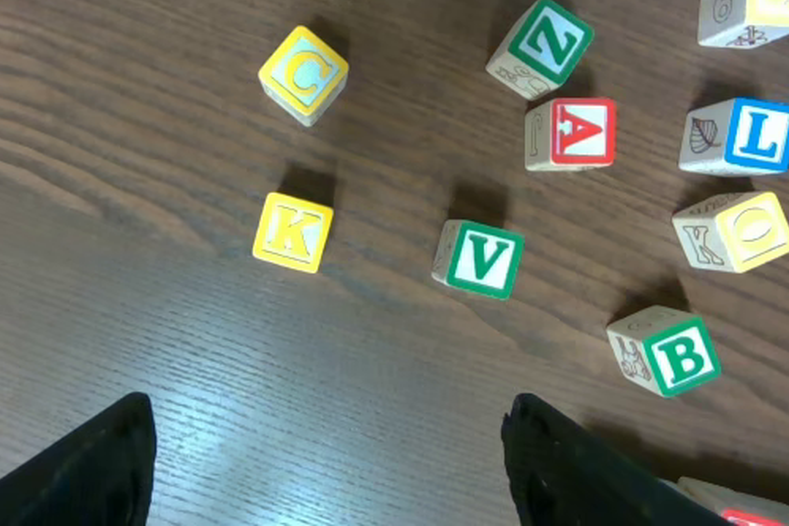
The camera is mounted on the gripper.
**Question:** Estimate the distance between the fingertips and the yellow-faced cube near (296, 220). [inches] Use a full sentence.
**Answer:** The Euclidean distance from the gripper fingertips to the yellow-faced cube near (296, 220) is 5.4 in.

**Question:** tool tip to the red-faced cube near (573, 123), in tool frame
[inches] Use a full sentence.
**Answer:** Your fingertips get to the red-faced cube near (573, 123) if you move the hand 4.3 in right, 0.8 in up and 6.1 in forward.

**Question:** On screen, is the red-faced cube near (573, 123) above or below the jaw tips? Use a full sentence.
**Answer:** In the picture, the red-faced cube near (573, 123) is above the jaw tips.

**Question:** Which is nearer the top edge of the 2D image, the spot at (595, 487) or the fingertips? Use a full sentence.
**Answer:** The fingertips are nearer the top of the 2D image than the spot at (595, 487).

